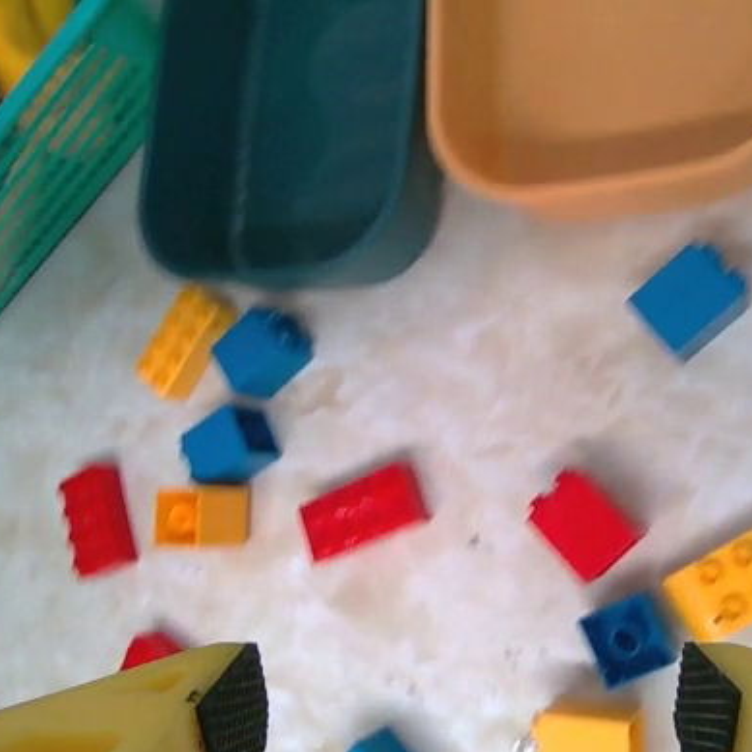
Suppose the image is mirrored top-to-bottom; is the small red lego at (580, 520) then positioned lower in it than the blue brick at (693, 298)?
no

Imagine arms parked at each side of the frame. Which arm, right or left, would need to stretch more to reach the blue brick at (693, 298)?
left

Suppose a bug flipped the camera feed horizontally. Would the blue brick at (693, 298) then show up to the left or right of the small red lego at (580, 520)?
left

